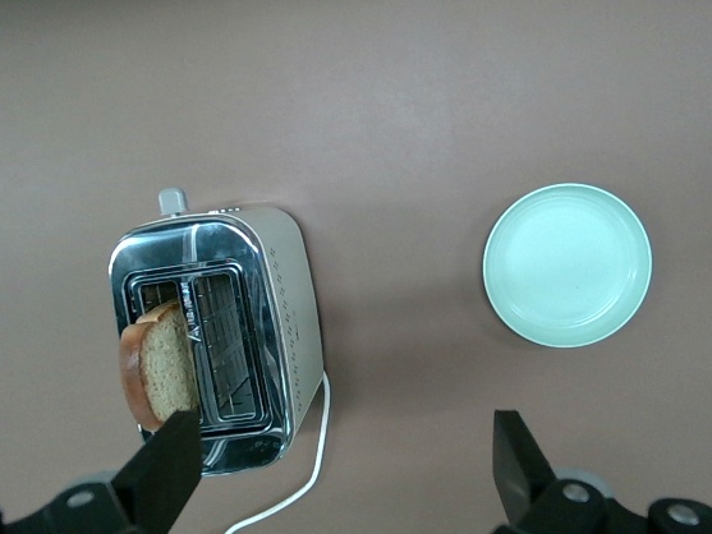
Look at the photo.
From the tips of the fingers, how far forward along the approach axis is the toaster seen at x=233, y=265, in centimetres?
28.6 cm
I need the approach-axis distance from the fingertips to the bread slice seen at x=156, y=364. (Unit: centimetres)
26.4 cm
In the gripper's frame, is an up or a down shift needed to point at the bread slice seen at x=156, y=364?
down
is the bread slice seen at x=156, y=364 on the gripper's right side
no
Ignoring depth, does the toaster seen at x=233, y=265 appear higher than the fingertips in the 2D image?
yes
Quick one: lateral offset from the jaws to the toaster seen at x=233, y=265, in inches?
left by 4.9 in
